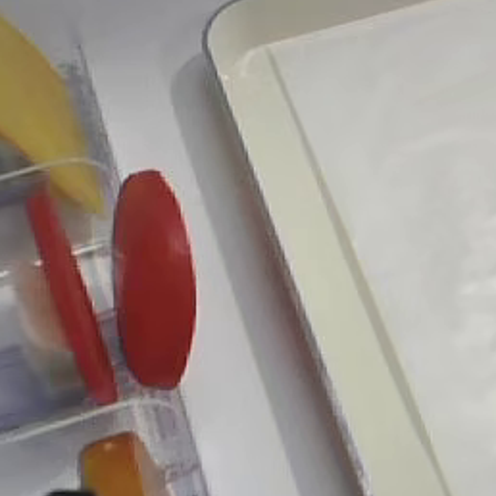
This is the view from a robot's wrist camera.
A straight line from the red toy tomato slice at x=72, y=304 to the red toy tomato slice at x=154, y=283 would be 2.9 centimeters long.
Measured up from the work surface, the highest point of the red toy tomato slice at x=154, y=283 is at 7.5 centimeters.
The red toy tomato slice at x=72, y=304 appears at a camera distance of 32.5 centimeters.
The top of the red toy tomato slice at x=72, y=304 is 8.3 centimeters above the work surface.
